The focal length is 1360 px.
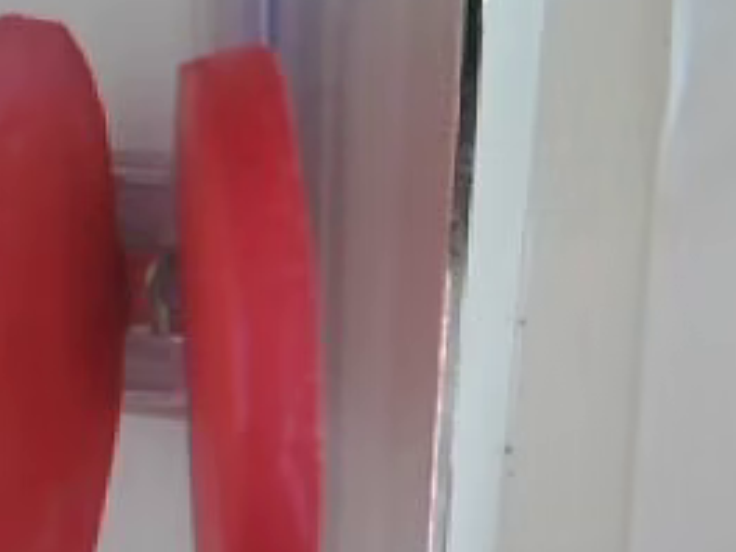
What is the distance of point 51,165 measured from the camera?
150mm

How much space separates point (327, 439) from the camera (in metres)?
0.203

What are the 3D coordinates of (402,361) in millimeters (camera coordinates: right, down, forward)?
(5, 12, 198)

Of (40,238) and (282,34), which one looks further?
(282,34)

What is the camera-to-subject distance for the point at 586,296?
7.63 inches

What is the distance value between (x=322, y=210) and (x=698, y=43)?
55mm

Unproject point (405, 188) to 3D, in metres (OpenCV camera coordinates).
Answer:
(0.005, -0.012, 0.189)

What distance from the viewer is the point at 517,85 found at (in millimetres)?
184

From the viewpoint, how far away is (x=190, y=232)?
0.129m

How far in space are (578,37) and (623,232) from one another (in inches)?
1.10

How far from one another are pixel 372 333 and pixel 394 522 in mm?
31

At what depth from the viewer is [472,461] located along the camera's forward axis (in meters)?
0.201

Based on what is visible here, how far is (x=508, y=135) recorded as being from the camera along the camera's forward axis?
186mm

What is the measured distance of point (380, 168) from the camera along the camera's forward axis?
18.8 centimetres

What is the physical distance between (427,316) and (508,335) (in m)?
0.012

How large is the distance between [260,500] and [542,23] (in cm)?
9.2

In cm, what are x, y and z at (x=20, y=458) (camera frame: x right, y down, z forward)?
(-3.7, 2.0, 14.6)

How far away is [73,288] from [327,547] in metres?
0.068

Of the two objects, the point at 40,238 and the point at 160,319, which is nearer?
the point at 40,238

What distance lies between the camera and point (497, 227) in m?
0.190
